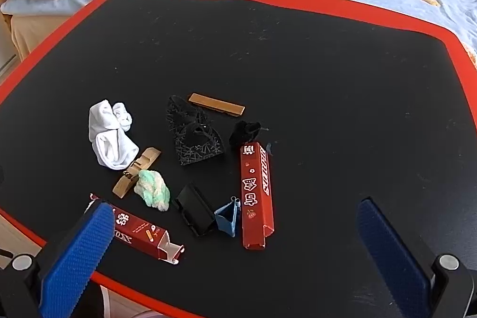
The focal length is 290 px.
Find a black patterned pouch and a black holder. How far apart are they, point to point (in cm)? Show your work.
Black patterned pouch: at (195, 136), depth: about 24.1 cm
Black holder: at (195, 209), depth: about 22.0 cm
Difference across the image: about 5.7 cm
Depth difference = 24.1 - 22.0 = 2.1 cm
Distance = sqrt(difference across the image^2 + depth difference^2) = sqrt(5.7^2 + 2.1^2) = 6.1 cm
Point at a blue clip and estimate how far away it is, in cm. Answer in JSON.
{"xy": [228, 219], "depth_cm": 20.6}
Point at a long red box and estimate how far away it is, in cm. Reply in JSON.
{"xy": [256, 189], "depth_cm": 22.5}
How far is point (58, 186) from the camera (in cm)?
24.6
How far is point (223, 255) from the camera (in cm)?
20.4
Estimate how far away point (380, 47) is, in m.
0.37
